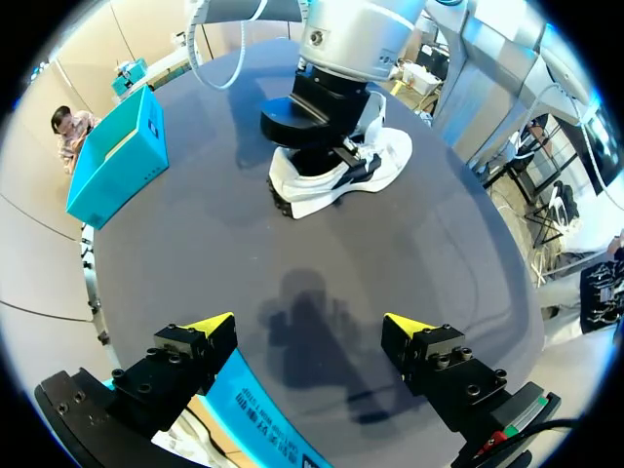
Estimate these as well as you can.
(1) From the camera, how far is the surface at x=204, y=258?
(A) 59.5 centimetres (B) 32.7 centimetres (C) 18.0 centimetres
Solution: (B) 32.7 centimetres
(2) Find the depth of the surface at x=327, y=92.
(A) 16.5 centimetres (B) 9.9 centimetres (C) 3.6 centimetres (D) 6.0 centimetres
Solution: (A) 16.5 centimetres
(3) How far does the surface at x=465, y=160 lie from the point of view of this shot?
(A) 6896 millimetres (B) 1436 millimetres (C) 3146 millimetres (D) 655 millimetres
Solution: (D) 655 millimetres
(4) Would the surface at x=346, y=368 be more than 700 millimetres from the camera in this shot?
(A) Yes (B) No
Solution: (B) No
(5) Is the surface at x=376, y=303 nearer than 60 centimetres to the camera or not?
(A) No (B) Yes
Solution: (B) Yes
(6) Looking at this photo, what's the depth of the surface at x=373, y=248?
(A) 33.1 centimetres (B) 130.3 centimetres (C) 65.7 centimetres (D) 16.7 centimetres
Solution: (A) 33.1 centimetres
